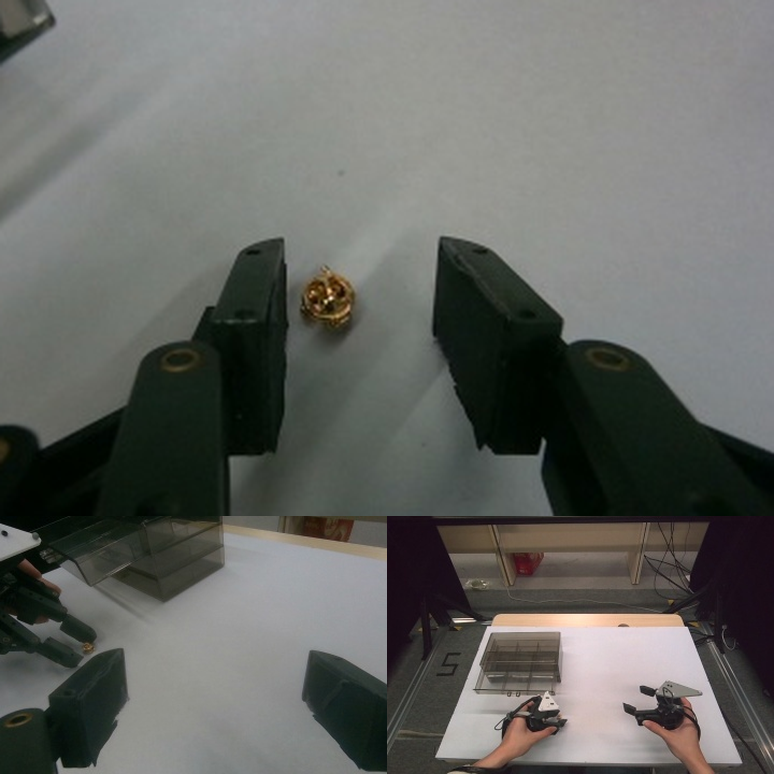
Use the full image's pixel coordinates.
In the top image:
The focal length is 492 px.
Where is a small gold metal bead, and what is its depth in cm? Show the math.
Location: (328, 300)
Edges: (306, 286), (350, 309)
Size in the image = √((350 − 306)² + (309 − 286)²) = 50 px
Physical size ≈ 1.1 cm
Distance = focal length × physical size ÷ size in the image = 492 × 1.1 ÷ 50 = 10.8 cm
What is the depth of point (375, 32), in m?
0.148
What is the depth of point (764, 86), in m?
0.141
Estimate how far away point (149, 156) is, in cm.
13.1
